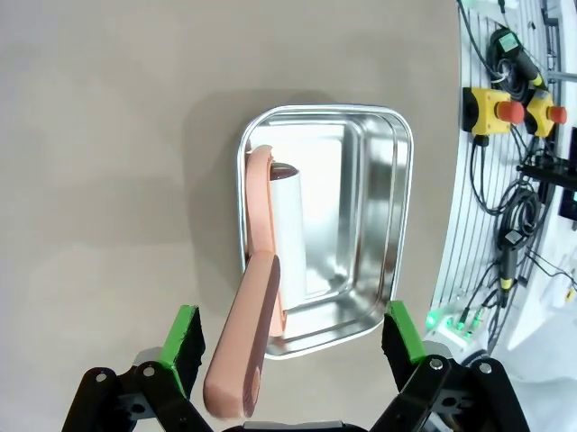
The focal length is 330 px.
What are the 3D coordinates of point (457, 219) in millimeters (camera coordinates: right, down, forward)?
(321, -3, 565)

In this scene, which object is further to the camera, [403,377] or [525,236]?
[525,236]

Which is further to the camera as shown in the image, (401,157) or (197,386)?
(197,386)

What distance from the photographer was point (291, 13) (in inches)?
8.32

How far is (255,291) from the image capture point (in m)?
0.17

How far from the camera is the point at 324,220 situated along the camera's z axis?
28.1 centimetres

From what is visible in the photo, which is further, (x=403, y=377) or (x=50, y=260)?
(x=50, y=260)

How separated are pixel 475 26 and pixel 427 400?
616 mm

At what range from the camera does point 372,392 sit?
40.5cm

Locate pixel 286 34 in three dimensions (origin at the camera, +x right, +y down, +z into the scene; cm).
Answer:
(-0.1, -13.8, 21.6)

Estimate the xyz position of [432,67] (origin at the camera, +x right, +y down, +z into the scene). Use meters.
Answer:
(0.139, -0.148, 0.271)

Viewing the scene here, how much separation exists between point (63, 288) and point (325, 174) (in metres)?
0.23

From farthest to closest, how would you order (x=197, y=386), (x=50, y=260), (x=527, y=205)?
(x=527, y=205) > (x=197, y=386) > (x=50, y=260)

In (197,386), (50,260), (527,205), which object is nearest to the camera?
(50,260)

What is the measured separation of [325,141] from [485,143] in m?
0.41

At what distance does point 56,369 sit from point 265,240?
0.784ft

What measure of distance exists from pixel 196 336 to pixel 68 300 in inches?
6.20

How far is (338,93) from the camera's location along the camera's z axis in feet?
0.81

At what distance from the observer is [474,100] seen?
0.46m

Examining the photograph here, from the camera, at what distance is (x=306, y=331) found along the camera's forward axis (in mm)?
265

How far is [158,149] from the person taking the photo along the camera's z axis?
21.2cm

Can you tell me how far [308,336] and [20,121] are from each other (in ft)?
0.91

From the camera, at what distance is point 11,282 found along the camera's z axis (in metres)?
0.19
